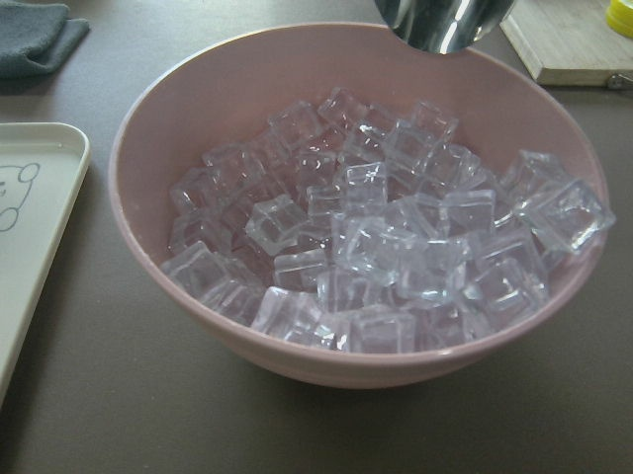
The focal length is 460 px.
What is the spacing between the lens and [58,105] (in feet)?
1.170

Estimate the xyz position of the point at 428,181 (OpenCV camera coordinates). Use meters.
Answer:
(0.058, -0.030, 0.237)

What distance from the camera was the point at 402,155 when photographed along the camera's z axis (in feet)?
0.801

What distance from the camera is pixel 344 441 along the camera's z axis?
209 millimetres

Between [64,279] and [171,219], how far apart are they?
89 millimetres

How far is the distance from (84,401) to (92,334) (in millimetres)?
35

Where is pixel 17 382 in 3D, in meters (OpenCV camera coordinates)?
(-0.144, 0.069, 0.221)

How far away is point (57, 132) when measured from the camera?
322mm

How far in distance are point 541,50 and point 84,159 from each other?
37.6 cm

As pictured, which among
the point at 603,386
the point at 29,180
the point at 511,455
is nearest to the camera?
the point at 511,455

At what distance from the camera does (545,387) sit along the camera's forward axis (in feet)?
0.747

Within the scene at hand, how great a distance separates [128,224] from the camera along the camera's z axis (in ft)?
0.529

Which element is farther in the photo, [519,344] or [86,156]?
[86,156]

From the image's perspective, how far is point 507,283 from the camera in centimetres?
16.2

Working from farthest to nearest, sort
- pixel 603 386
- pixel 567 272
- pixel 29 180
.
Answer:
pixel 29 180, pixel 603 386, pixel 567 272

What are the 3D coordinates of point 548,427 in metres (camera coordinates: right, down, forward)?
(0.109, 0.088, 0.216)

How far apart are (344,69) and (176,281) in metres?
0.160

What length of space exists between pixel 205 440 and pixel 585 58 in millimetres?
414

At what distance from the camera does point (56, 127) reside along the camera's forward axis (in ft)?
1.054

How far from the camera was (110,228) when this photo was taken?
11.08 inches

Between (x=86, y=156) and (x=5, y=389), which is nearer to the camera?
(x=5, y=389)

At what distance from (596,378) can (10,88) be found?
45.4 cm

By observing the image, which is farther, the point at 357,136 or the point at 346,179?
the point at 357,136
